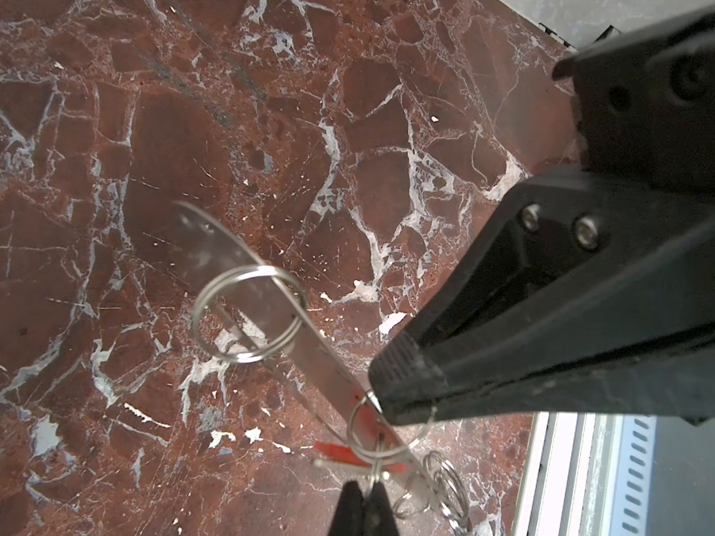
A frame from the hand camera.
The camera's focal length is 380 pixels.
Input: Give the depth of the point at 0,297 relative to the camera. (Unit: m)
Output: 0.251m
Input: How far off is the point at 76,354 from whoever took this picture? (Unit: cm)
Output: 25.4cm
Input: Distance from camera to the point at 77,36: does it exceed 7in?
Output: Yes
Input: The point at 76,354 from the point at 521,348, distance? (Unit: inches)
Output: 11.1in
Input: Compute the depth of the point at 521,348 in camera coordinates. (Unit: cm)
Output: 8.0cm
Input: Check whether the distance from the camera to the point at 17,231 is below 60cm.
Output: Yes
